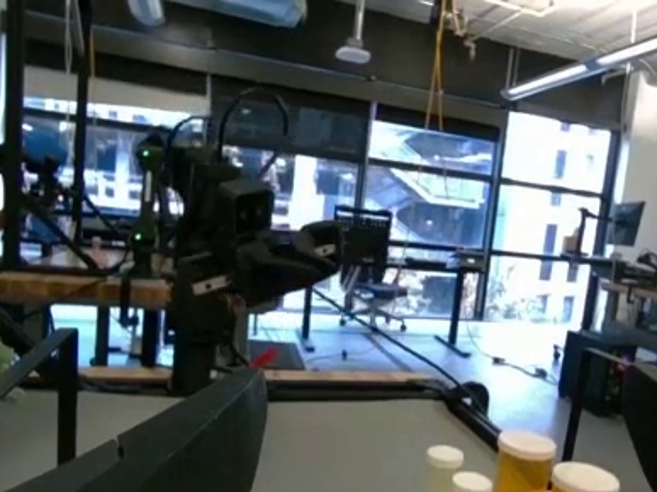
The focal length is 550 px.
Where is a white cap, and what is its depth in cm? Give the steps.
Pixel: (588, 482)
Endpoints: (552, 473), (618, 490)
Size in pixels = √((618 - 552)² + (490 - 473)²) = 68 px
True size ≈ 4.5 cm
Distance from the camera = focal length × true size / size in pixels = 550 × 4.5 / 68 = 36.4 cm
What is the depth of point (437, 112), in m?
3.789
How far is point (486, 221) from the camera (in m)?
3.975
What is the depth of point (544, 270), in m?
4.060
